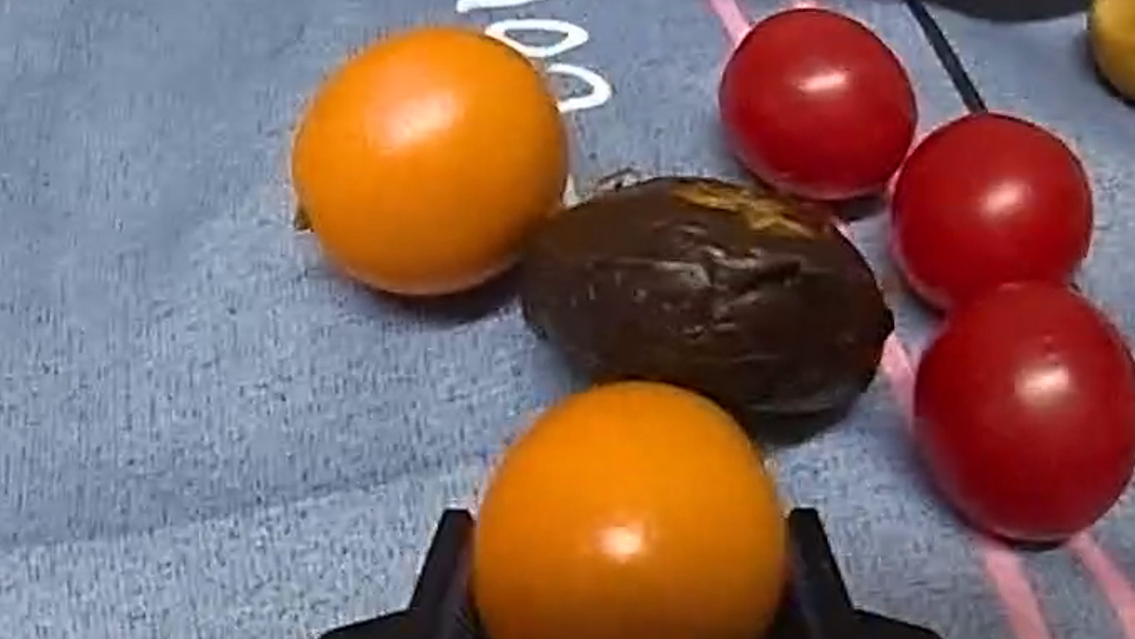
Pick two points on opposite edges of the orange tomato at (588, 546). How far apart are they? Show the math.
Real span ≈ 3.3 cm
Edge pixels: (472, 546), (788, 546)
Span in pixels = 788 − 472 = 316 px
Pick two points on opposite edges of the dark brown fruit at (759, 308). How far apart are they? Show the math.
Real span ≈ 4.5 cm
Edge pixels: (529, 242), (885, 345)
Span in pixels = √((885 − 529)² + (345 − 242)²) = 371 px
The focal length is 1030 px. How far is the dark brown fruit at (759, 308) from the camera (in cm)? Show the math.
Depth = focal length × real span ÷ span in pixels = 1030 × 4.5 ÷ 371 = 12.5 cm
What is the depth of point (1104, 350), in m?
0.116
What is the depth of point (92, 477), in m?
0.130
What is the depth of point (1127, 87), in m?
0.171
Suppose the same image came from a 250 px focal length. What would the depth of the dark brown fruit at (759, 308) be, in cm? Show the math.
Depth = focal length × real span ÷ span in pixels = 250 × 4.5 ÷ 371 = 3.0 cm
